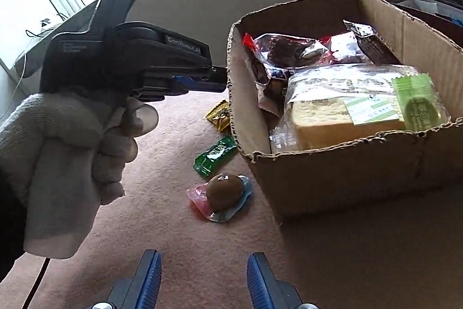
**Judging by the image, how wide do you think the brown sweet at <225, 188> is in mm? Return JSON.**
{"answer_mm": 27}

**How long would a straight line from the box at <381, 166> to the brown sweet at <225, 188> be in mm? Return JSON.**
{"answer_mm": 104}

